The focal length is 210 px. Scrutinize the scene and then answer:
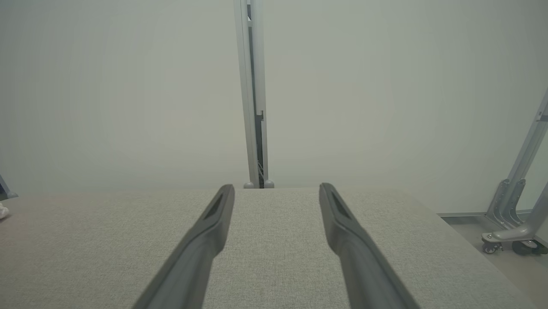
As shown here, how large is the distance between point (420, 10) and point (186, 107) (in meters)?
0.756

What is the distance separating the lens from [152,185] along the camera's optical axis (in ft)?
2.590

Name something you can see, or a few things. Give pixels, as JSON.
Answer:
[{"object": "white scrap", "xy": [2, 211]}]

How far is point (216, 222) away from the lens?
3.13 inches

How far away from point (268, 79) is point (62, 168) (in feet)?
2.699

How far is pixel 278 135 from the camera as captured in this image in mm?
739

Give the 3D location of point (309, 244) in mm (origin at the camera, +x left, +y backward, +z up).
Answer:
(-54, -320, -110)

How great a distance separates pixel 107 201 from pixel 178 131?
1.088 ft

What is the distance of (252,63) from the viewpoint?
650 mm

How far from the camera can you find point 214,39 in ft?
1.998

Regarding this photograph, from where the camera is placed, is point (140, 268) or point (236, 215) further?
point (236, 215)

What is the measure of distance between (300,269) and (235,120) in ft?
1.800

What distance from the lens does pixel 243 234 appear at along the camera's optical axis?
0.341 meters

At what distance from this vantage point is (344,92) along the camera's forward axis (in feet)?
2.212

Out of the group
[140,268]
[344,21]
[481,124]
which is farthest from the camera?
[481,124]

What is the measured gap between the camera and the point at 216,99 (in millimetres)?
679

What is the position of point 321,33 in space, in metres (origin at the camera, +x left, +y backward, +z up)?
(-0.140, -0.608, 0.404)

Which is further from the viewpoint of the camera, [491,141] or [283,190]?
[491,141]
